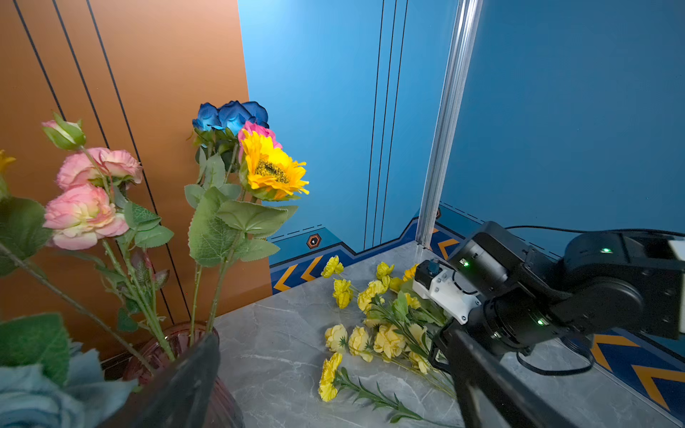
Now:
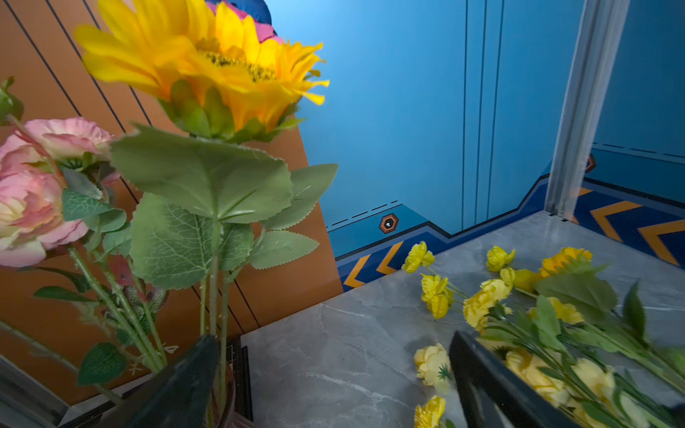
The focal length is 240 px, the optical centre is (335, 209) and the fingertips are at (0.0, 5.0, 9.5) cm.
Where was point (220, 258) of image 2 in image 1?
[233, 251]
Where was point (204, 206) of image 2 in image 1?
[241, 224]
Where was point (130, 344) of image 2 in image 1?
[134, 312]
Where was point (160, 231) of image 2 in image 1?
[204, 234]
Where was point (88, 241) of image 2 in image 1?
[122, 236]
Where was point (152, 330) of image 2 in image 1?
[153, 302]
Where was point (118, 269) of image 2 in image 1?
[134, 257]
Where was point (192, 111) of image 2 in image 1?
[262, 191]
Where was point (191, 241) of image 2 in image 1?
[218, 240]
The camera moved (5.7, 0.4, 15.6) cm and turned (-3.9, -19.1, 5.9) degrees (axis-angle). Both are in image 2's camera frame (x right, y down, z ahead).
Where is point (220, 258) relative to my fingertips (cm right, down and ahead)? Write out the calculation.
In image 1: (233, 251)
Lens distortion: small
Without the rotation = (233, 251) rotated by (3.9, 19.1, -5.9) degrees = (322, 237)
Parallax in x = 322 - 220 = 102 px
Pixels from centre = 322 - 335 = -13 px
Depth = (focal length * move right - pixels from centre * move ahead) / parallax = (240 * 5.7 - (-13) * 15.6) / 102 = (1368 - (-202.8)) / 102 = 1570.8 / 102 = 15.4 cm
Right of the camera ≈ -7.4 cm
Down from the camera ≈ 2.9 cm
Offset = (right, down, depth) - fingertips = (-7.4, 2.9, 15.4) - (0.0, 5.0, 9.5) = (-7.4, -2.1, 5.9) cm
Between the fingers? no
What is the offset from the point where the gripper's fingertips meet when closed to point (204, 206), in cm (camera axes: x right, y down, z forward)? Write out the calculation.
In image 1: (241, 224)
Lens distortion: small
Without the rotation = (241, 224) rotated by (3.9, 19.1, -5.9) degrees = (326, 212)
Parallax in x = 326 - 204 = 122 px
Pixels from centre = 326 - 335 = -9 px
Depth = (focal length * move right - pixels from centre * move ahead) / parallax = (240 * 5.7 - (-9) * 15.6) / 122 = (1368 - (-140.4)) / 122 = 1508.4 / 122 = 12.4 cm
Right of the camera = (x - centre x) * depth / focal length = (204 - 335) * 12.4 / 240 = -6.8 cm
Down from the camera = (y - centre y) * depth / focal length = (206 - 209) * 12.4 / 240 = -0.2 cm
Offset = (right, down, depth) - fingertips = (-6.8, -0.2, 12.4) - (0.0, 5.0, 9.5) = (-6.8, -5.2, 2.9) cm
Between the fingers? no
